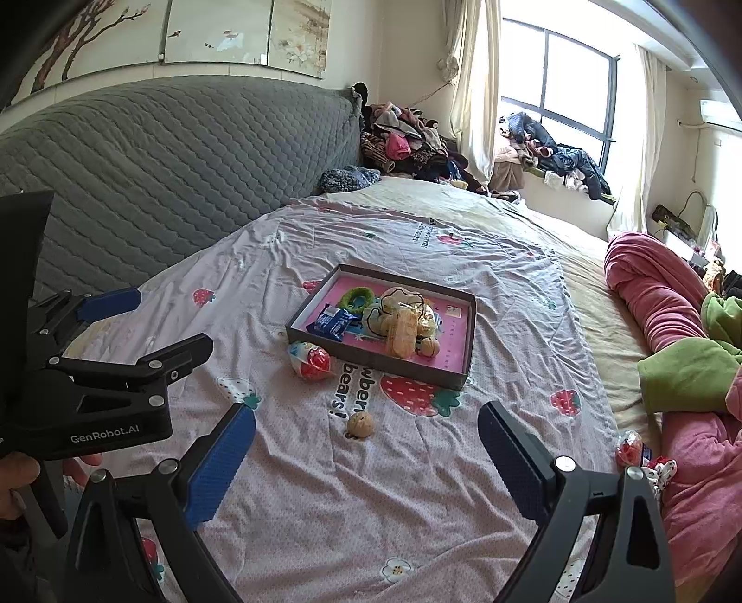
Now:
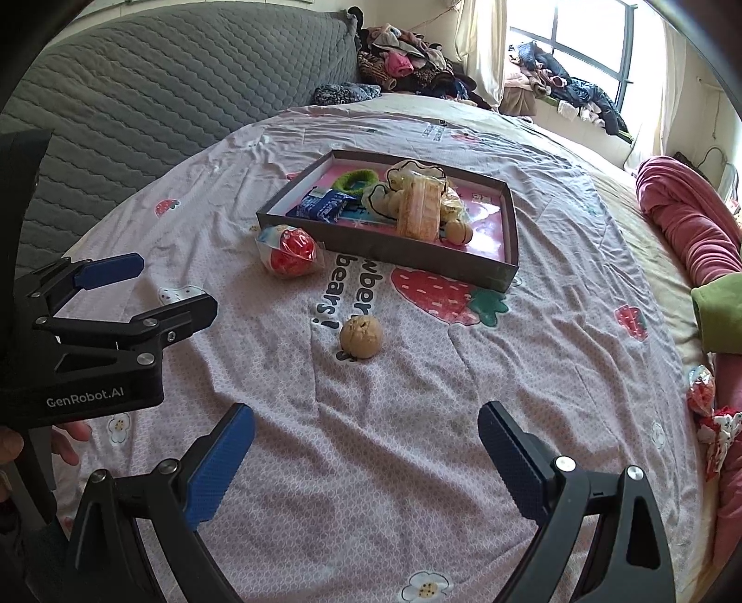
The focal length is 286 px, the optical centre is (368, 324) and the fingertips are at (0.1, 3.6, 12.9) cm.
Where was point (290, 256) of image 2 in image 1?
[314, 368]
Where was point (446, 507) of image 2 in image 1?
[408, 521]
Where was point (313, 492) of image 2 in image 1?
[333, 510]
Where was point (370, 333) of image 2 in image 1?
[366, 423]
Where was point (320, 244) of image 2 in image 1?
[333, 357]
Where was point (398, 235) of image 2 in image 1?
[386, 354]
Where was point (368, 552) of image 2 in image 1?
[363, 544]
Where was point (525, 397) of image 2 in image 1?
[460, 462]
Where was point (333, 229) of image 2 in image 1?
[341, 346]
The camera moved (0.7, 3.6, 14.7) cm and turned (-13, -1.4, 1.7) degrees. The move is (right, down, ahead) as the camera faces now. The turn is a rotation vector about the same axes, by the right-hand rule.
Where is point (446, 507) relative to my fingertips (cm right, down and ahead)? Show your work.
Match in image 1: (408, 521)
Lens distortion: too large to triangulate
Depth by eye ~ 14.6 cm
Right of the camera ~ 4.9 cm
Down from the camera ~ 11.3 cm
From the fingertips = (right, down, depth) - fingertips = (4.9, 11.3, 14.6) - (0.1, 3.6, 12.9) = (4.8, 7.7, 1.7) cm
Would the fingertips close on that exact spot? no
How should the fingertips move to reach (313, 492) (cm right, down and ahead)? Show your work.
Match in image 1: (333, 510)
Lens distortion: too large to triangulate
Depth by eye ~ 14.9 cm
Right of the camera ~ -3.3 cm
Down from the camera ~ 10.1 cm
From the fingertips = (right, down, depth) - fingertips = (-3.3, 10.1, 14.9) - (0.1, 3.6, 12.9) = (-3.4, 6.5, 2.0) cm
Would the fingertips close on that exact spot? no
